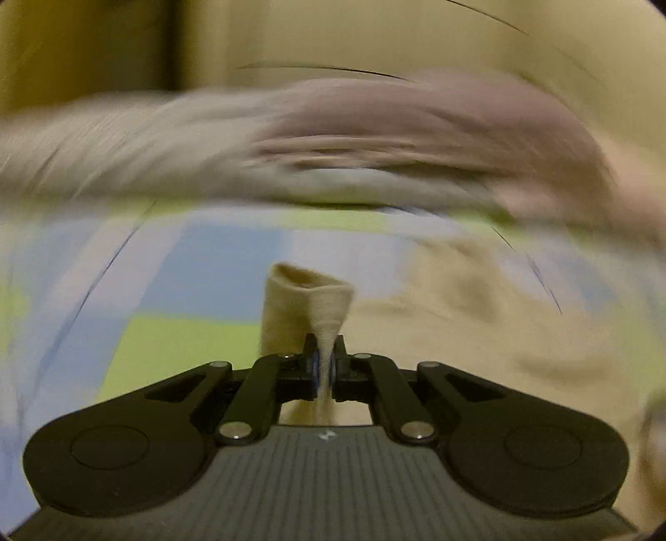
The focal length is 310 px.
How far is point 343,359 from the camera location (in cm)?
10.9

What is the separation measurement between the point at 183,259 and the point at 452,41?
2107mm

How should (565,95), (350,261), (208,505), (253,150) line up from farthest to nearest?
(565,95) > (253,150) > (350,261) > (208,505)

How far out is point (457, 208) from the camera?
0.51m

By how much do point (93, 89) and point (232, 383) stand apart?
234.8 centimetres

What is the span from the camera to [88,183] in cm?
38.3

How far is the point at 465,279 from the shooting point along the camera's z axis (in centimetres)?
34.2

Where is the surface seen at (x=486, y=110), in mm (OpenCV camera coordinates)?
(301, -303, 482)

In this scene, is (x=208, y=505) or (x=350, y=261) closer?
(x=208, y=505)

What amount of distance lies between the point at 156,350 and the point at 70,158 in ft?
1.36

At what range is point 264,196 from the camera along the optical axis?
453 millimetres

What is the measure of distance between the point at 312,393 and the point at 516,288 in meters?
0.37

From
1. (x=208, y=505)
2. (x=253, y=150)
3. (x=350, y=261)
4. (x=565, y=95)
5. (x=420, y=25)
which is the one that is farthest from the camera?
(x=420, y=25)

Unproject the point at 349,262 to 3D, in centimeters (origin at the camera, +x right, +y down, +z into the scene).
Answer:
(2.5, -0.8, 37.2)

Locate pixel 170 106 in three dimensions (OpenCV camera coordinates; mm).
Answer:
(-434, -450, 700)

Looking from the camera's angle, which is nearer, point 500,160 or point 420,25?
point 500,160

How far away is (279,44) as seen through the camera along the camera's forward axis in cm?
148.0

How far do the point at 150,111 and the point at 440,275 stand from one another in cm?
77.8

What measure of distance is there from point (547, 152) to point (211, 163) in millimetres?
611

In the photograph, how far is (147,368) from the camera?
21.7cm

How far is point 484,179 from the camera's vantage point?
1.680 ft

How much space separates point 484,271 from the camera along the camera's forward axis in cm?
37.5

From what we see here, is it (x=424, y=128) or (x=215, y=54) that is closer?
(x=424, y=128)
